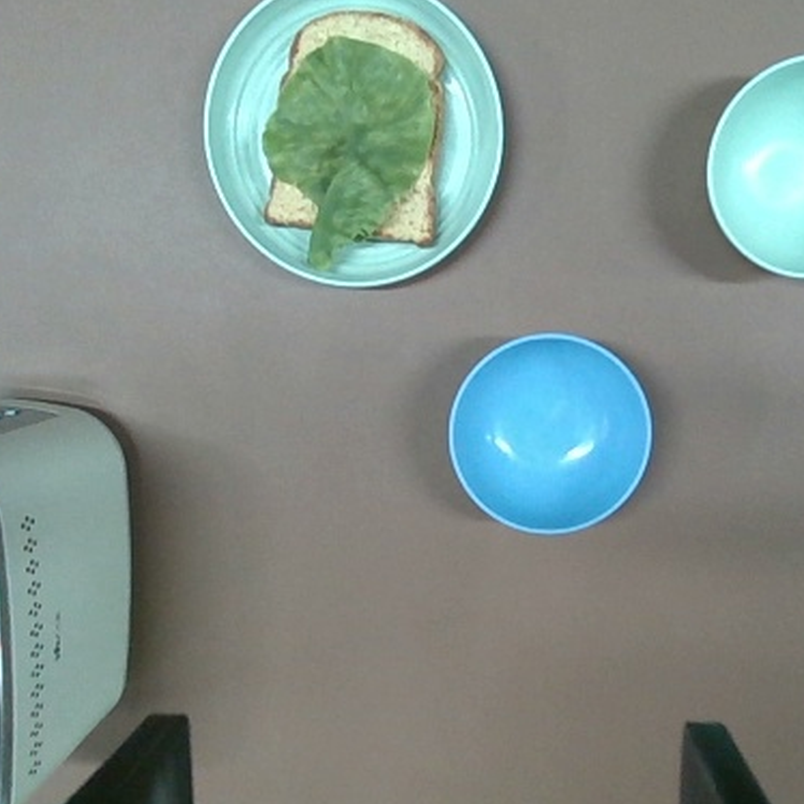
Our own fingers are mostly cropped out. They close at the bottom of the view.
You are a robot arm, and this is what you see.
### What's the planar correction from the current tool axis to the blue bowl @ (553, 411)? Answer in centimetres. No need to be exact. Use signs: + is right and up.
5, 5

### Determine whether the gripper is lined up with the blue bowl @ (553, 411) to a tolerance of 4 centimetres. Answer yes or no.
No.

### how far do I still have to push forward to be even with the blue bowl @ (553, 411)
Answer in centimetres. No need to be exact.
44

